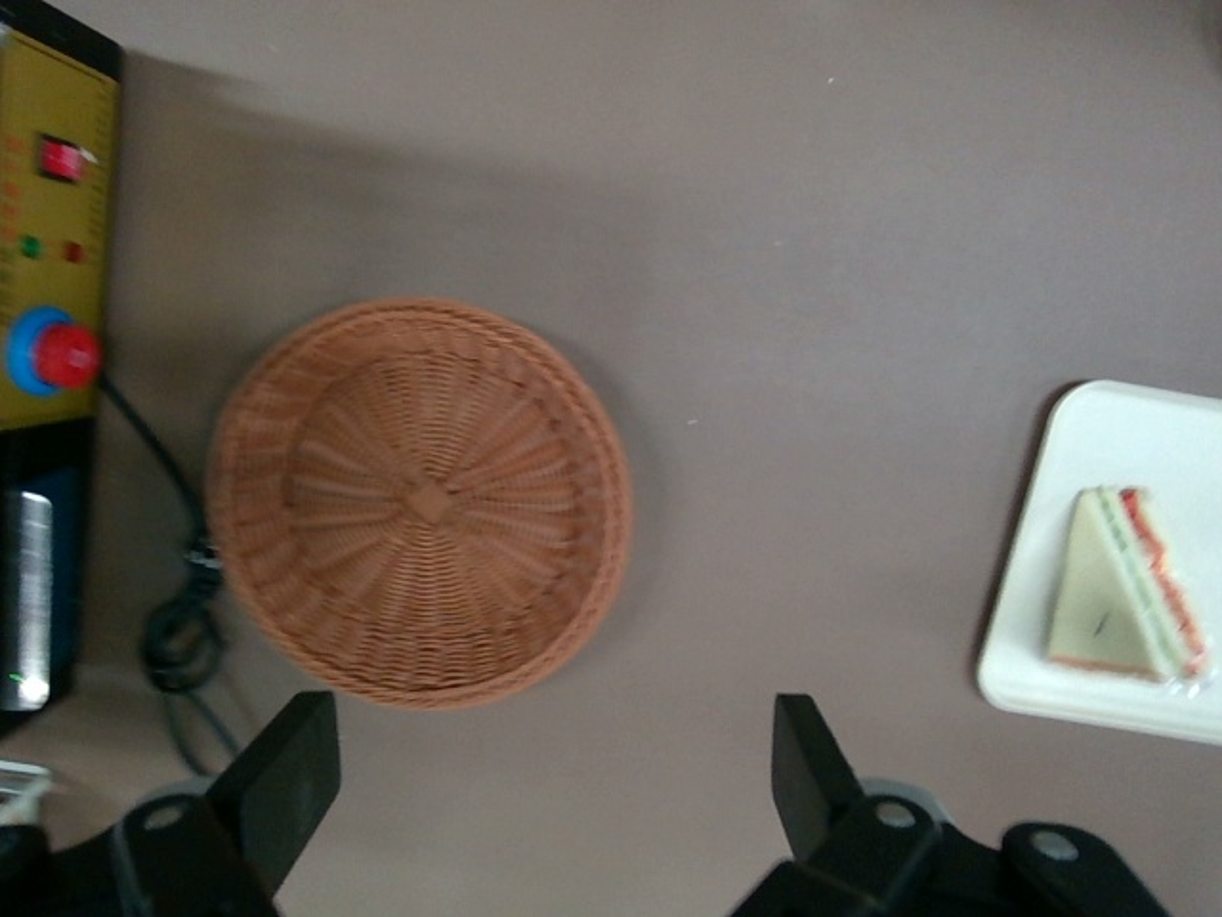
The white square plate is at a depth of 21.9 inches.
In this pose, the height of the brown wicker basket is 2.4 inches.
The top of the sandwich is 3.8 inches above the table.
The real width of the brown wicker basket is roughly 11.5 inches.
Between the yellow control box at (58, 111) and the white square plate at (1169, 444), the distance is 31.1 inches.
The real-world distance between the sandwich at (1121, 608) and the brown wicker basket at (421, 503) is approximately 20.9 inches.
